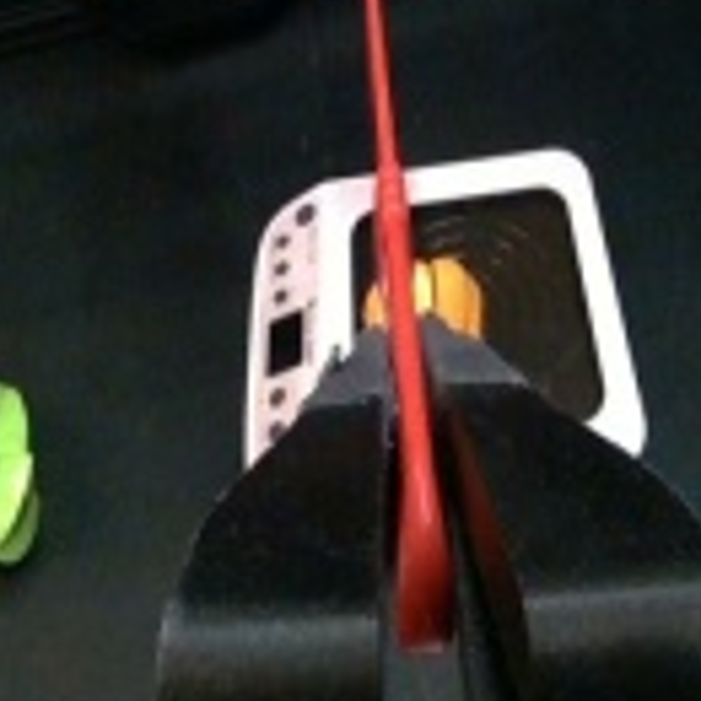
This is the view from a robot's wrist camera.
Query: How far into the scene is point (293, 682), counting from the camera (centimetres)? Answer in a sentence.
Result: The image puts point (293, 682) at a depth of 7.4 centimetres.
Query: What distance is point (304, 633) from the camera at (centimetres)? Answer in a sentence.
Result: Seen from the camera, point (304, 633) lies at a depth of 7.6 centimetres.
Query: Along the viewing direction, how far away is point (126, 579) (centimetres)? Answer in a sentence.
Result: In this image, the depth of point (126, 579) is roughly 40.7 centimetres.
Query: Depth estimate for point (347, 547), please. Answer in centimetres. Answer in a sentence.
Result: Point (347, 547) is at a depth of 8.5 centimetres.
